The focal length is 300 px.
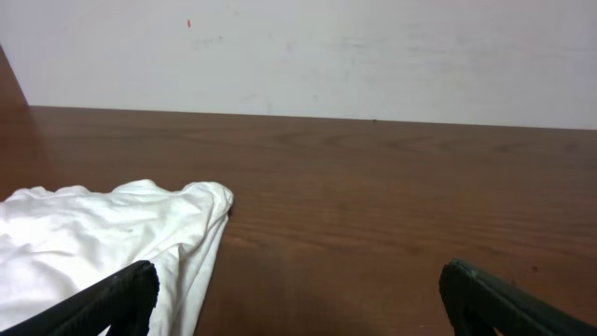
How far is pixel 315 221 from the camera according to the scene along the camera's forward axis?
0.36 m

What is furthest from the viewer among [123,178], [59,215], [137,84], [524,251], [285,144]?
[137,84]

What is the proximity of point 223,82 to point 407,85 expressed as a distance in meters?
0.35

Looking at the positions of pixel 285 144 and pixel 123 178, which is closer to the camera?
pixel 123 178

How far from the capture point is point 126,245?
267mm

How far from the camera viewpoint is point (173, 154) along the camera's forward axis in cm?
47.4

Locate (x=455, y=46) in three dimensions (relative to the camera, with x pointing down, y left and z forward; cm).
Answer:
(-22.1, -28.0, 54.4)

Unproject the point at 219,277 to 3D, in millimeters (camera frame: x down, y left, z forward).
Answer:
(104, 77, 287)

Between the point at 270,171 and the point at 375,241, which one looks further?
the point at 270,171

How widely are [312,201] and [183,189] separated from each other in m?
0.16

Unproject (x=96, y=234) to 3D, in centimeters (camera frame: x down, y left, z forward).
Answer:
(5.9, 18.3, 26.9)

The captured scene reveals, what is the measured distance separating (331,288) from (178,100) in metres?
0.49

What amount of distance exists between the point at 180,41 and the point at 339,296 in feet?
1.67

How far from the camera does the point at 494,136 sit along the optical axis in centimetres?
57.9

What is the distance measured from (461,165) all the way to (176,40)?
53.7 cm

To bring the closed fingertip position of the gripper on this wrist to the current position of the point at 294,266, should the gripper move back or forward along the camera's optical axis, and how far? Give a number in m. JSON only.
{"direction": "forward", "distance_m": 0.207}

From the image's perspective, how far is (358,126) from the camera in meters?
0.59

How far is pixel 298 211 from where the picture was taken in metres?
0.37

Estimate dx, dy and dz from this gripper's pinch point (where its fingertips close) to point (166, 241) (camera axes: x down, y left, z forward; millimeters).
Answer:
(35, 125, 187)

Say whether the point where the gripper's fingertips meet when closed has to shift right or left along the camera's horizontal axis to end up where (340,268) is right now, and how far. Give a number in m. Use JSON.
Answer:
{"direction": "right", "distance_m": 0.040}

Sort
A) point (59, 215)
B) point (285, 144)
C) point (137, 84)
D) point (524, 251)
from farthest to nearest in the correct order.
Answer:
point (137, 84) > point (285, 144) > point (524, 251) > point (59, 215)

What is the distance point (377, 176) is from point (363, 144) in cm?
10.1

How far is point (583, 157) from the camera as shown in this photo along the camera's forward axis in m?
0.52

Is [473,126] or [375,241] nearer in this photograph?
[375,241]

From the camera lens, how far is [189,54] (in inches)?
22.02

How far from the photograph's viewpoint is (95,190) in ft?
1.28

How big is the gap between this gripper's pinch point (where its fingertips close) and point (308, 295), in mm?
198
